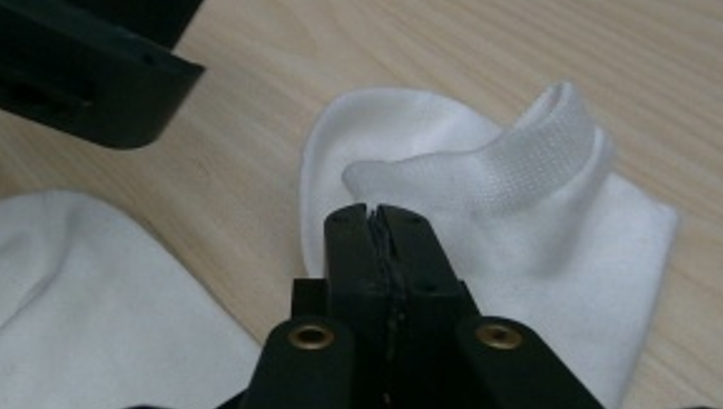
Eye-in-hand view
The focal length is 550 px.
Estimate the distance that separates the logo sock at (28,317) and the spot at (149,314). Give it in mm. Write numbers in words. Thirty-two millimetres
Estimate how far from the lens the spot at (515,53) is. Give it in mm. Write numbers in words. One hundred ninety-nine millimetres
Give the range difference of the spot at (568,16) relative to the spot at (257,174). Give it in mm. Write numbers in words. Forty-one millimetres
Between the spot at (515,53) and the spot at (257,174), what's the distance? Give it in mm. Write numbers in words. One hundred two millimetres
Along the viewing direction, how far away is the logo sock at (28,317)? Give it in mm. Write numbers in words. One hundred thirty-eight millimetres
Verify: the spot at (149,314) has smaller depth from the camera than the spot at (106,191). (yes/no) Yes
